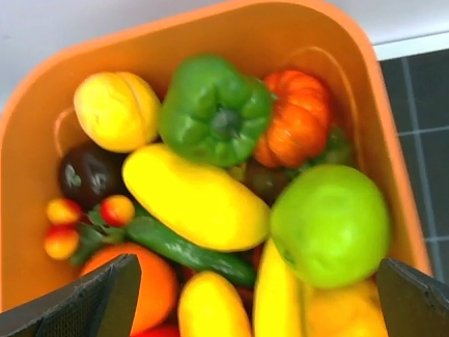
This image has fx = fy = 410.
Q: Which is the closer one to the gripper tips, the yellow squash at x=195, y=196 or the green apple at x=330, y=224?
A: the green apple
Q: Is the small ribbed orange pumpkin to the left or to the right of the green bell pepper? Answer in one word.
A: Right
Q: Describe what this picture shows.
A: An orange bin full of colorful fruits and vegetables, many of them looking like toys, is seen from above with dark gripper fingers at the bottom corners.
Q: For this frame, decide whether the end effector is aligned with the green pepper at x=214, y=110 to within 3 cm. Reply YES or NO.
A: NO
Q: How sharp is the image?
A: Slightly soft and blurry
